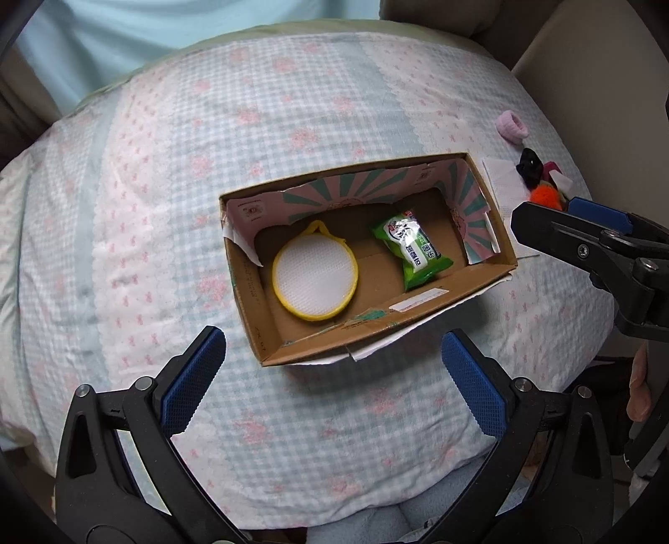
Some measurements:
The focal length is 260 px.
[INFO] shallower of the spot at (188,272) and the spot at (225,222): spot at (225,222)
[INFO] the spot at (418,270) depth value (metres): 0.30
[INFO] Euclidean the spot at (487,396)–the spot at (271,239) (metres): 0.30
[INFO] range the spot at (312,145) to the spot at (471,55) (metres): 0.63
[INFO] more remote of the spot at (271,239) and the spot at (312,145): spot at (312,145)
